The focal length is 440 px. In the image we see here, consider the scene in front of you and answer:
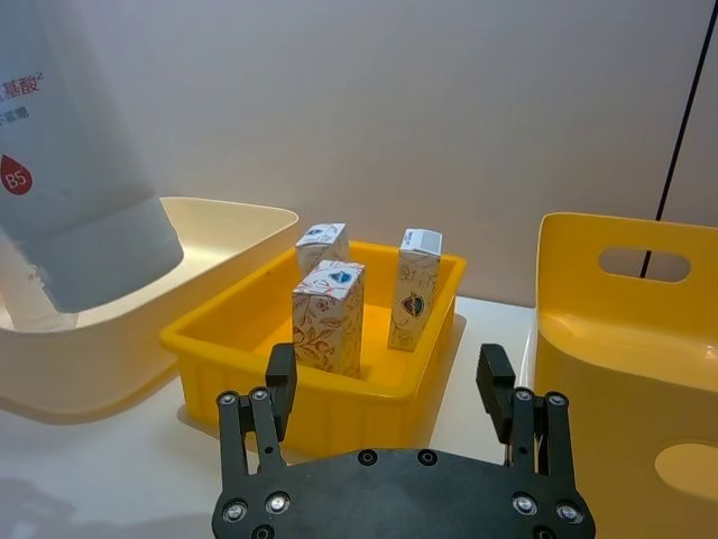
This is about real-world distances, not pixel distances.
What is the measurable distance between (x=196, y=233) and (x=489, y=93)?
431mm

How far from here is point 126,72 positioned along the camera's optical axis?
1.948 ft

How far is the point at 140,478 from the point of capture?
10.87 inches

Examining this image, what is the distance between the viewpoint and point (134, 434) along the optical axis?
310 millimetres

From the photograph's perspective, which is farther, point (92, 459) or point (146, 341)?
point (146, 341)

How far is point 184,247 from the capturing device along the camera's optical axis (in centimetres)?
64.1

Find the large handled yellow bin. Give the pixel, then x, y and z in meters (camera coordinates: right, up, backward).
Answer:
[627,326], at (0.275, -0.058, -0.451)

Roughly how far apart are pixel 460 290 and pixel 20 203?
18.01 inches

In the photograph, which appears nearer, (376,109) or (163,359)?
(163,359)

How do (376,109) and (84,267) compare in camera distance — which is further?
(376,109)

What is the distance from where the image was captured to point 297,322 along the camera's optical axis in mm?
300

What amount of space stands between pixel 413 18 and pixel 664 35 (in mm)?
227

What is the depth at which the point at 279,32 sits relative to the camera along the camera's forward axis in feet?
1.64

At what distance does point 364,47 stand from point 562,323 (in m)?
0.36

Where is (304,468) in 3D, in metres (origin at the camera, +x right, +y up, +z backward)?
(-0.015, -0.054, -0.118)

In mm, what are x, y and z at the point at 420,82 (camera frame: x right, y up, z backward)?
(63, 198, -465)

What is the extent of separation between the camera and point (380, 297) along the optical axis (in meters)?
0.48

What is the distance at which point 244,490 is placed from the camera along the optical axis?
11.3cm
